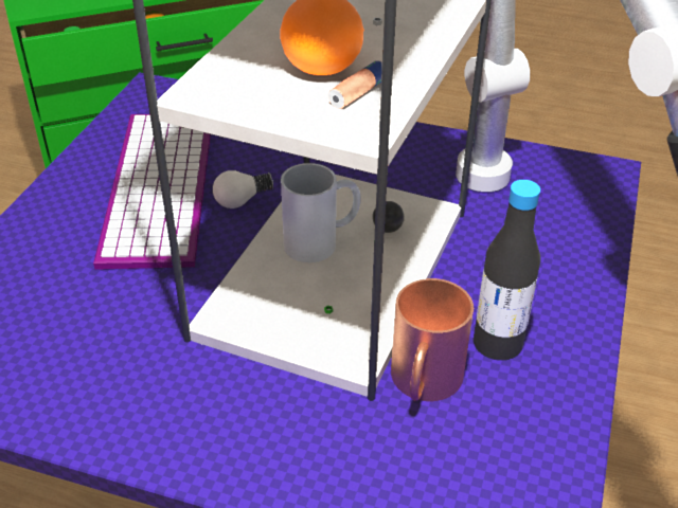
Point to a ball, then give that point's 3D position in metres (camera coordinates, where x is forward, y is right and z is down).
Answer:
(392,217), at (1.183, 0.070, -0.048)

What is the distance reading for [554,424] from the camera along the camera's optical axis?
39.07 inches

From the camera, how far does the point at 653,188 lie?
8.904 feet

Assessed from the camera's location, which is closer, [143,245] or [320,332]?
[320,332]

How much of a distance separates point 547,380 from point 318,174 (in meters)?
0.38

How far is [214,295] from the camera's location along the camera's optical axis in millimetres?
1117

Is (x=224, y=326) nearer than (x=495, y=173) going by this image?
Yes

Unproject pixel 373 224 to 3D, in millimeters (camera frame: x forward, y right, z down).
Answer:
(1225, 47, -40)

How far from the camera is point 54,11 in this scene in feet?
6.81

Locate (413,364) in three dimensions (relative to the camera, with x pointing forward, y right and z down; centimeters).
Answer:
(94.3, 7.8, 11.6)

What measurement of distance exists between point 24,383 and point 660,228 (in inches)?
79.32

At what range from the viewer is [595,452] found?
3.166ft

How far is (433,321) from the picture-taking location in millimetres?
1046

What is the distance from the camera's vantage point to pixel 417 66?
0.93 metres

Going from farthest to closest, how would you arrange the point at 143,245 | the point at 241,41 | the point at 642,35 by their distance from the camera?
the point at 143,245 → the point at 241,41 → the point at 642,35

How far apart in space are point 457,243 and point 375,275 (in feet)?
1.17

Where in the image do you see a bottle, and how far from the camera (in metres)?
(510,278), 0.979 metres

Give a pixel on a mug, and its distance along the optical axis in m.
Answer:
(313,212), 1.111 m

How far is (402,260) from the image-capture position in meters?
1.17

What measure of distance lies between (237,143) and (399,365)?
54.6cm
